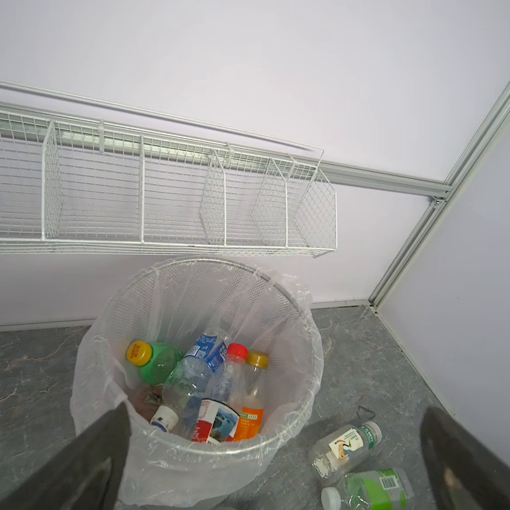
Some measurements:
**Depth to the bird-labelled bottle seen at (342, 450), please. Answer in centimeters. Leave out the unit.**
52.8

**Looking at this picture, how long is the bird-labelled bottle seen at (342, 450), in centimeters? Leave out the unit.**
15.6

